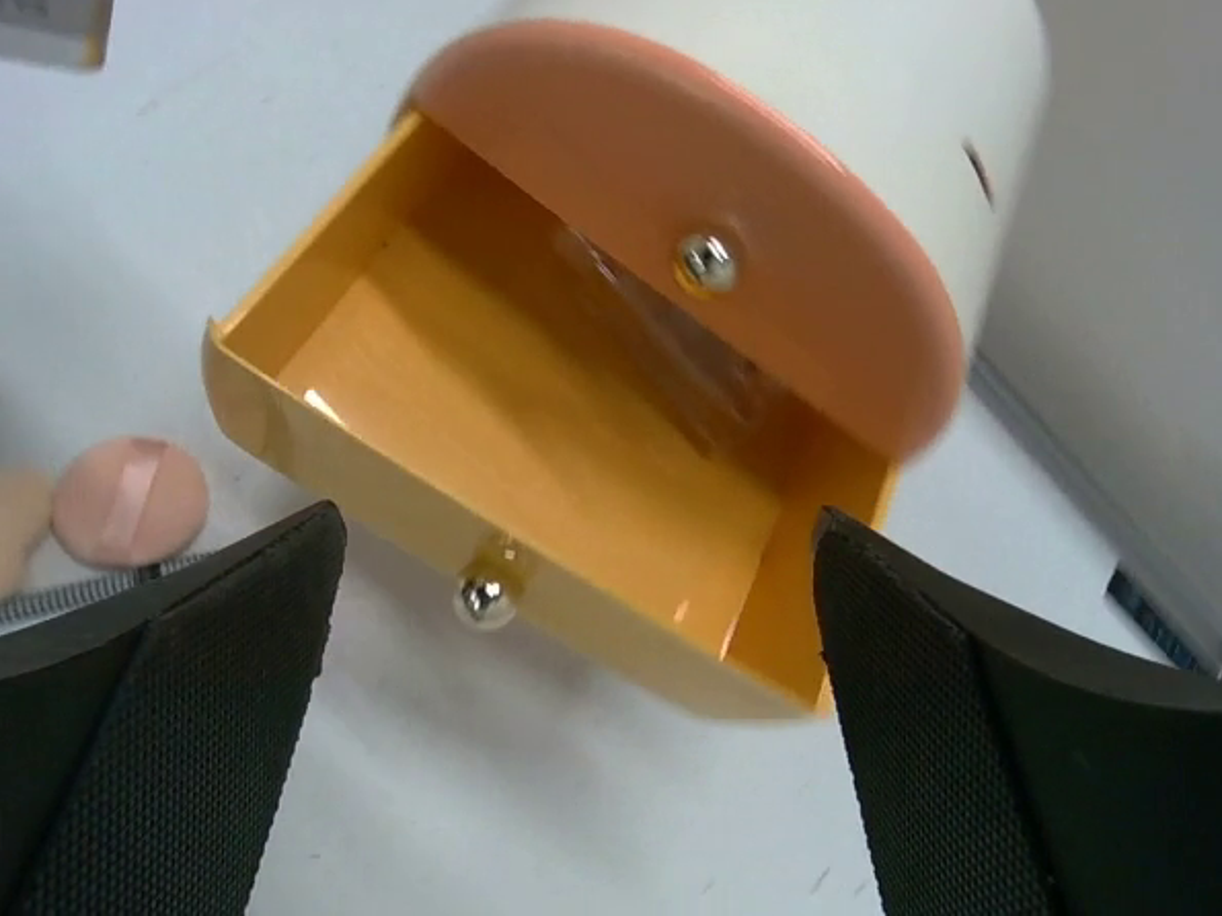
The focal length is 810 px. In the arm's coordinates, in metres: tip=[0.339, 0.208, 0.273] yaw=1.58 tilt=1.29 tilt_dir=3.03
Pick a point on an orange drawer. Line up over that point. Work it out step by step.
Orange drawer: at (629, 650)
Going straight down, the gripper lands at: (387, 659)
Gap right in the image ≈ 0.059 m
Gap up in the image ≈ -0.009 m
Image right, in the arm's axes = (cos(yaw), sin(yaw)) = (cos(1.58), sin(1.58)) = (-0.009, 1.000)
Image up, in the arm's axes = (-sin(yaw), cos(yaw)) = (-1.000, -0.009)
Move = gap right · image right + gap up · image up = 0.059 · (-0.009, 1.000) + (-0.009) · (-1.000, -0.009) = (0.008, 0.059) m
New position = tip + move = (0.339, 0.208) + (0.008, 0.059) = (0.347, 0.267) m
Length of the move = √(0.008² + 0.059²) = 0.060 m
Lined up before moving (within 0.02 m)? 0.060 ≥ 0.02, so no
